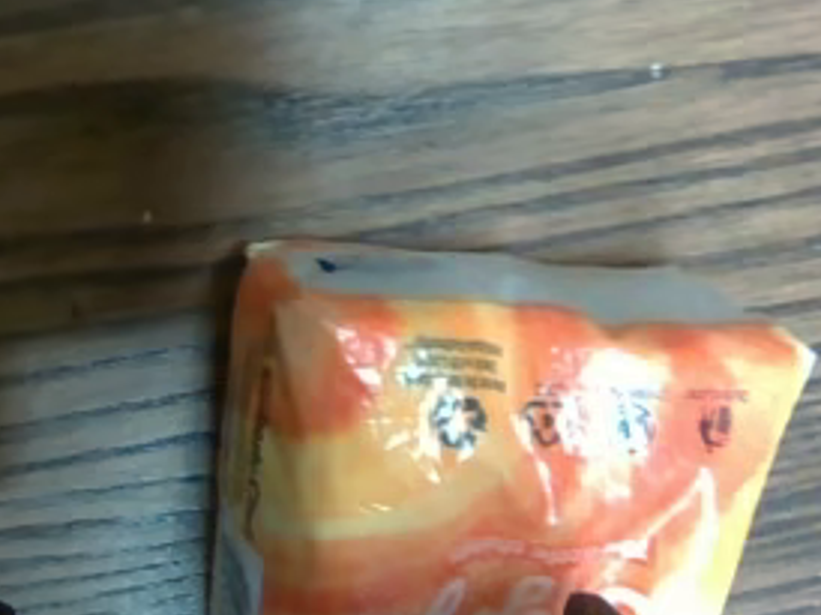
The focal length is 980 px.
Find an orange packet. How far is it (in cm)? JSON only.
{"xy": [507, 418], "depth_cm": 9.0}
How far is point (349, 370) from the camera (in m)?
0.088
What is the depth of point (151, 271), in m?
0.107
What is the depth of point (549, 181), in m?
0.110
